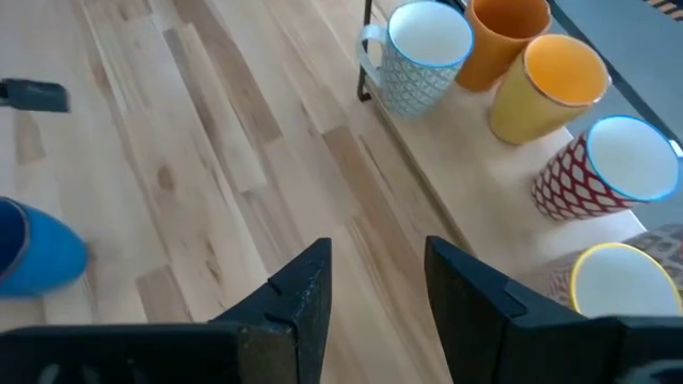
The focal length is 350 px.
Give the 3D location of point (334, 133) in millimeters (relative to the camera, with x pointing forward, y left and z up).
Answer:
(457, 18, 78)

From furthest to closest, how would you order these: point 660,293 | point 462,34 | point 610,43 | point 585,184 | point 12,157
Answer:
point 610,43 > point 12,157 > point 462,34 > point 585,184 > point 660,293

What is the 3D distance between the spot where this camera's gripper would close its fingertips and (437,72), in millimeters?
263

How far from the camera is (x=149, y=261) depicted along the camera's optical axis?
0.39m

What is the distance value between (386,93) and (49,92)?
0.984 ft

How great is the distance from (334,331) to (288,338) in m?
0.34

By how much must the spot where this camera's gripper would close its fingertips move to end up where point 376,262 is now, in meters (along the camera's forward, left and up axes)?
(0.295, -0.022, -0.063)

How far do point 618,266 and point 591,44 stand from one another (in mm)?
1902

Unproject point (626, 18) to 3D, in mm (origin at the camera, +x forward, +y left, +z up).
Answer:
(1757, -1429, 893)

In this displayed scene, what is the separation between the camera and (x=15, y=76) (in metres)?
0.45

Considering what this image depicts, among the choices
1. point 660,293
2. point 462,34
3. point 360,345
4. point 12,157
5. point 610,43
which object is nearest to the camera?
point 660,293

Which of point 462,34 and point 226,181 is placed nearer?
point 462,34

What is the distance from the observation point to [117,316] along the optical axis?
0.36 metres

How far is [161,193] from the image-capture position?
1.352 feet

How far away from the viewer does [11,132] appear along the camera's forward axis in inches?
16.65

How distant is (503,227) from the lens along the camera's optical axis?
1.250 ft

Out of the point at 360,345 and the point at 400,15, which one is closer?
the point at 400,15

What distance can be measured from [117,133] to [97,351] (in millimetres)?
487

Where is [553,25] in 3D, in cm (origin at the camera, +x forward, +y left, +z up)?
(170.6, -102.2, 83.6)

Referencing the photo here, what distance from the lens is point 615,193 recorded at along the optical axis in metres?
0.29

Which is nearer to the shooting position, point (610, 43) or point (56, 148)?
point (56, 148)

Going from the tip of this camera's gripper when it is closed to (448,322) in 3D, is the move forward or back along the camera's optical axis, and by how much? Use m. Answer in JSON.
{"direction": "back", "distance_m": 0.023}

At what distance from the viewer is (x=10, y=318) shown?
1.165 feet

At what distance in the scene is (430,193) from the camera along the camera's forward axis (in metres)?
0.44

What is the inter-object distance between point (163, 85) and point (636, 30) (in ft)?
7.33

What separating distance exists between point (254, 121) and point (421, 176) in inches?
9.02

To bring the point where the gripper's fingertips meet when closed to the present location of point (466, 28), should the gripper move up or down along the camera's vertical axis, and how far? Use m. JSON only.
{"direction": "up", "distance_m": 0.180}
